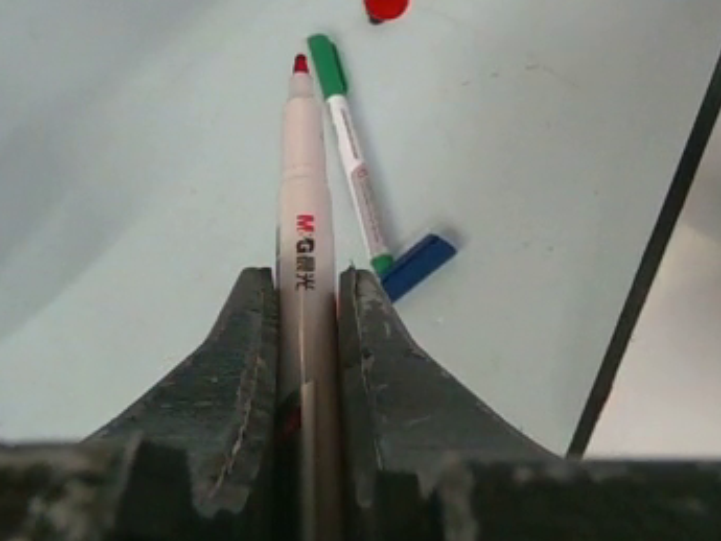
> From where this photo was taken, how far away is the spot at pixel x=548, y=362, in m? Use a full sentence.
From where the picture was taken, the spot at pixel x=548, y=362 is about 0.385 meters away.
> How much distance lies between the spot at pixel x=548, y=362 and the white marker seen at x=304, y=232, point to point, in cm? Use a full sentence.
A straight line from the spot at pixel x=548, y=362 to the white marker seen at x=304, y=232 would be 26.2 centimeters long.
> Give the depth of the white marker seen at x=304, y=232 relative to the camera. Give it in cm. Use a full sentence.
Along the camera's viewing axis, the white marker seen at x=304, y=232 is 14.2 centimeters out.
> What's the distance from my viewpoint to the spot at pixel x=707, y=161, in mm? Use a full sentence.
In camera coordinates, the spot at pixel x=707, y=161 has a depth of 277 millimeters.
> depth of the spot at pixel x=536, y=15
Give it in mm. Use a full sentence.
The spot at pixel x=536, y=15 is at a depth of 466 millimeters.
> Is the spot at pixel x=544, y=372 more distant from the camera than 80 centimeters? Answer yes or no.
No
